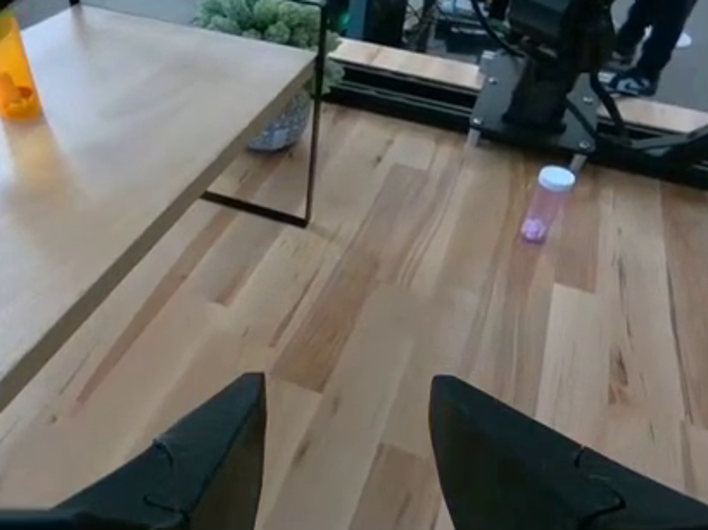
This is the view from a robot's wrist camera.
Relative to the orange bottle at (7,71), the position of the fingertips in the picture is lower.
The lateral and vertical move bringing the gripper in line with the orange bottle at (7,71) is 17 centimetres left and 7 centimetres up.
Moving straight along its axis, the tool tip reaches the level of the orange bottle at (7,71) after 21 centimetres.
